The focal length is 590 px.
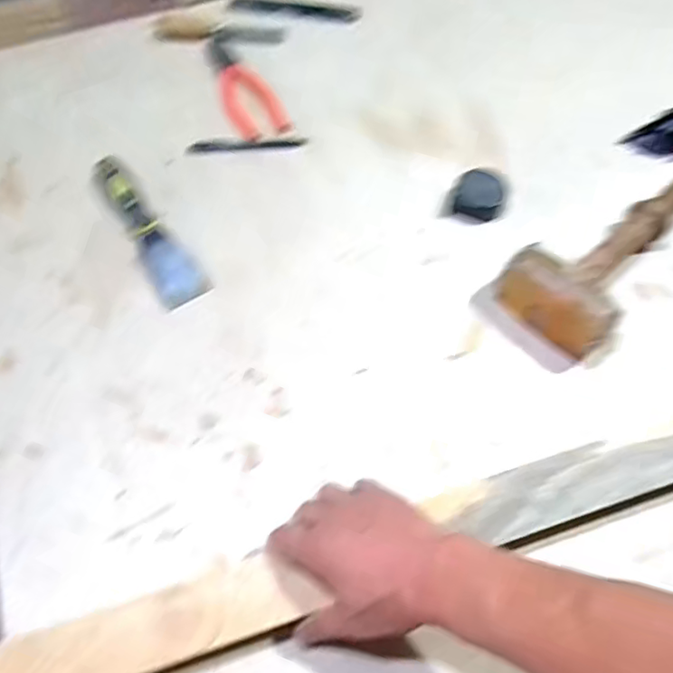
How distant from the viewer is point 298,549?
419 mm

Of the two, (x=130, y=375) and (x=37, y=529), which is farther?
(x=130, y=375)

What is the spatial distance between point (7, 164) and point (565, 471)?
2.147 feet

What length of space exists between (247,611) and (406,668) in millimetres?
130

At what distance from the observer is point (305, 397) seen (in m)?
0.540

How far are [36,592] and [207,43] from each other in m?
0.658

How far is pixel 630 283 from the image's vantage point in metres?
0.593

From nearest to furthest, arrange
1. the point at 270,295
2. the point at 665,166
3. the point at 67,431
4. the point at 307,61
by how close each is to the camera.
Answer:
the point at 67,431, the point at 270,295, the point at 665,166, the point at 307,61

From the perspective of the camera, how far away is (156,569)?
1.572ft

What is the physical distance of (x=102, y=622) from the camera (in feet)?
1.394

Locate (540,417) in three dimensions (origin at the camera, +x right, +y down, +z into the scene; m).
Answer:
(0.186, 0.074, 0.534)

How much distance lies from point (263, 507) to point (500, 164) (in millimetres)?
460

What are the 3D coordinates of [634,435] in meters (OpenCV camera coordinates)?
(0.252, 0.084, 0.494)

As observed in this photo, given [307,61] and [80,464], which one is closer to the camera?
[80,464]

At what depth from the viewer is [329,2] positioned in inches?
31.35

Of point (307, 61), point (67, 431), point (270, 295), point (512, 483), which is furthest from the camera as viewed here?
point (307, 61)

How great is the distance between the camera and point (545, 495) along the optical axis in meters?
0.463

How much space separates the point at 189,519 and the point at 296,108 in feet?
1.583

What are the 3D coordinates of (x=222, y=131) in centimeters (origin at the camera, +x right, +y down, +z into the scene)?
(-13.5, -24.2, 69.0)

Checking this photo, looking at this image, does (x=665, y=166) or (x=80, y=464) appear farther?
(x=665, y=166)

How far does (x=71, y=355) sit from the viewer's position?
0.561 metres

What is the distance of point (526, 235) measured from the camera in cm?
61.9

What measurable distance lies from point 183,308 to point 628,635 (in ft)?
1.507
